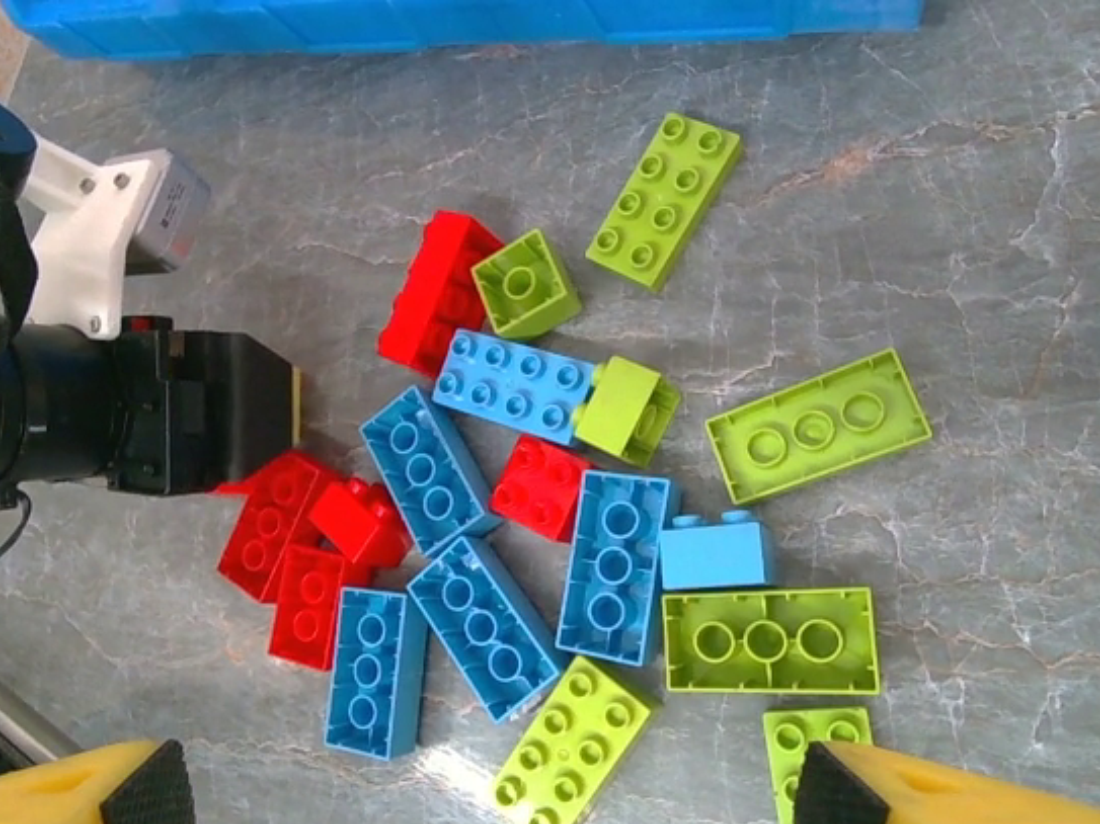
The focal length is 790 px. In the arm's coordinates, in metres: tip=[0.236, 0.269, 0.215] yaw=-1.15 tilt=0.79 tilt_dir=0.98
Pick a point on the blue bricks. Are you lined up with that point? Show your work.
Blue bricks: at (612, 567)
Spot straight below the gripper: (758, 684)
Error right in the picture ≈ -0.047 m
Error up in the picture ≈ 0.039 m
Picture right, in the arm's axes = (cos(yaw), sin(yaw)) = (cos(-1.15), sin(-1.15)) = (0.408, -0.913)
Picture up, in the arm's axes = (-sin(yaw), cos(yaw)) = (0.913, 0.408)
Move = error right × picture right + error up × picture up = -0.047 × (0.408, -0.913) + 0.039 × (0.913, 0.408) = (0.016, 0.059) m
Goal = tip + move = (0.236, 0.269) + (0.016, 0.059) = (0.252, 0.328) m
Length of the move = √(0.016² + 0.059²) = 0.061 m
Lined up (within 0.02 m)? 0.061 ≥ 0.02, so no
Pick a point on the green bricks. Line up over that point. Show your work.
Green bricks: at (817, 420)
Spot straight below the gripper: (758, 684)
Error right in the picture ≈ 0.023 m
Error up in the picture ≈ 0.085 m
Picture right, in the arm's axes = (cos(yaw), sin(yaw)) = (cos(-1.15), sin(-1.15)) = (0.408, -0.913)
Picture up, in the arm's axes = (-sin(yaw), cos(yaw)) = (0.913, 0.408)
Move = error right × picture right + error up × picture up = 0.023 × (0.408, -0.913) + 0.085 × (0.913, 0.408) = (0.087, 0.014) m
Goal = tip + move = (0.236, 0.269) + (0.087, 0.014) = (0.323, 0.283) m
Length of the move = √(0.087² + 0.014²) = 0.088 m
Lined up before moving (within 0.02 m)? 0.088 ≥ 0.02, so no
